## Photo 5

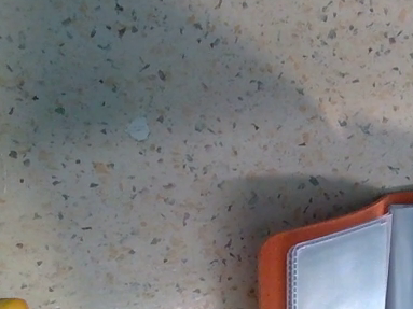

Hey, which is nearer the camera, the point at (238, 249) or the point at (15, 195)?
The point at (15, 195).
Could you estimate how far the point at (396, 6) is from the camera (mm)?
Approximately 170 millimeters.
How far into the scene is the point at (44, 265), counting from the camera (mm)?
Approximately 143 millimeters.
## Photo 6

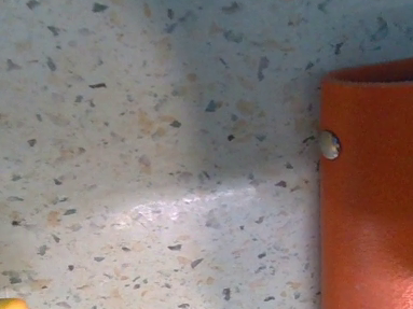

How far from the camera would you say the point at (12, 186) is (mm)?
Approximately 94 millimeters.
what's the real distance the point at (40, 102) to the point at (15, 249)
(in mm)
Approximately 37 millimeters.
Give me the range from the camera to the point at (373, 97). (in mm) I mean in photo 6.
Approximately 82 millimeters.
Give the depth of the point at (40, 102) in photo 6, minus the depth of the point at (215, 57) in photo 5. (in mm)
-63 millimeters.
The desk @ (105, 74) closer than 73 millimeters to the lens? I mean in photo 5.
No.
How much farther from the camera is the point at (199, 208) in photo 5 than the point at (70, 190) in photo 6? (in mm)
59 millimeters.
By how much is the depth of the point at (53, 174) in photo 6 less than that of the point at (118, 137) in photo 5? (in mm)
50 millimeters.
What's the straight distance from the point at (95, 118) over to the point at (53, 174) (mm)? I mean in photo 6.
Approximately 16 millimeters.
